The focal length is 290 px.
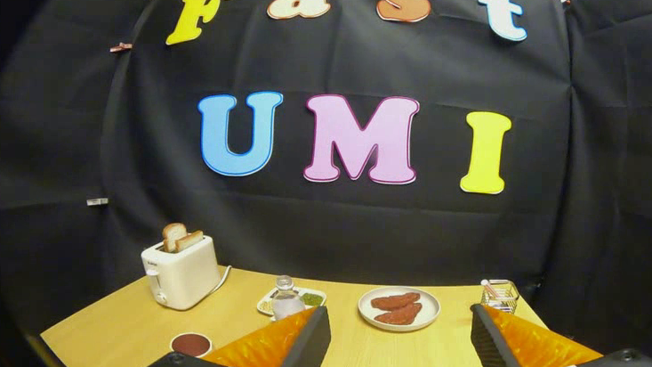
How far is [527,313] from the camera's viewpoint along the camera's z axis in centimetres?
52.1

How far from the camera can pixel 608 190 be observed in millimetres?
578

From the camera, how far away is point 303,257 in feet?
3.084

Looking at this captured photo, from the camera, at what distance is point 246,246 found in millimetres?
972

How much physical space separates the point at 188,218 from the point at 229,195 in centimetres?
22.1

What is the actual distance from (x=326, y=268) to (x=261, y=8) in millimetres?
1084

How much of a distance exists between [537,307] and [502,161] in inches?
27.57

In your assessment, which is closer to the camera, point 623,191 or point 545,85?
point 623,191

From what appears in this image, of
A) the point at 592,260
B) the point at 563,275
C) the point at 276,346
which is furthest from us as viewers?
the point at 563,275

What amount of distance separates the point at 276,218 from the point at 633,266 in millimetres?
1135

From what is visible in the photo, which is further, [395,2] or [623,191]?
[395,2]

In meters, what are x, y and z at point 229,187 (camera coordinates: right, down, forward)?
(-0.334, 0.013, 0.959)

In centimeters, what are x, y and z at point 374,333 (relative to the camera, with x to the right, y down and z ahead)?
(8.2, 35.9, 53.0)

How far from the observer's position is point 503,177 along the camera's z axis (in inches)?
31.70

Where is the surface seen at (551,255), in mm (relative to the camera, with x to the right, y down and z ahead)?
(802, 307, 795)

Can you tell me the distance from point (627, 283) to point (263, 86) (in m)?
1.347

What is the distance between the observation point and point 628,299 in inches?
16.58

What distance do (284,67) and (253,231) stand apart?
0.620m

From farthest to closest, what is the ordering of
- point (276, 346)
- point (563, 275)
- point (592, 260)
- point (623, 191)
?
1. point (563, 275)
2. point (592, 260)
3. point (623, 191)
4. point (276, 346)

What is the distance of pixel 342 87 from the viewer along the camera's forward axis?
2.830ft

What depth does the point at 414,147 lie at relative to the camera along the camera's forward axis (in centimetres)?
84.5

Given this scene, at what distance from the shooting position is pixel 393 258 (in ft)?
2.915
